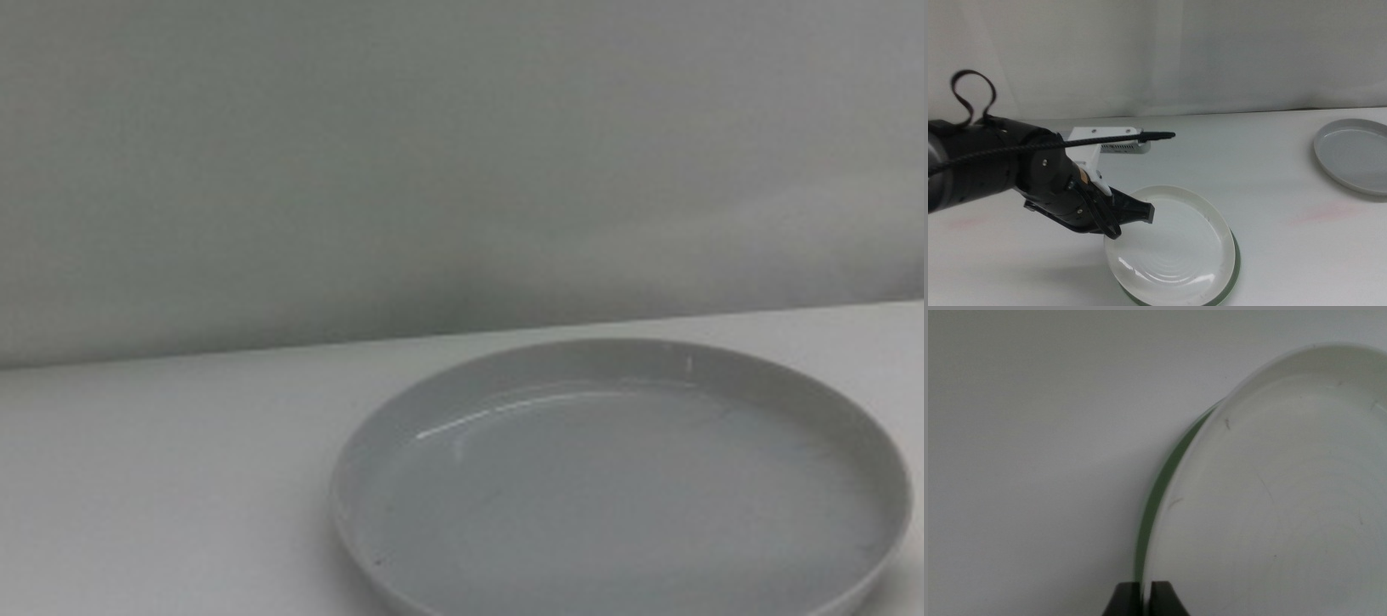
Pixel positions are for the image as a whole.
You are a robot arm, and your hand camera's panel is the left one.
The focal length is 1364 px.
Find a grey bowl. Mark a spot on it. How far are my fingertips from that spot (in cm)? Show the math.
Where the fingertips would meet: at (399, 578), depth ≈ 11.9 cm
Grey bowl: at (617, 506), depth ≈ 46.4 cm
Ahead = object depth - fingertip depth = 46.4 - 11.9 = 34.5 cm
Right of the fingertips ≈ 9.3 cm
Down from the fingertips ≈ 6.7 cm
Total distance = √(ahead² + right² + down²) = √(34.5² + 9.3² + 6.7²) = 36.4 cm
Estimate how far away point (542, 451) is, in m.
0.50
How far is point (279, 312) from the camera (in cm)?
62.5
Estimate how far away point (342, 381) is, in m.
0.58
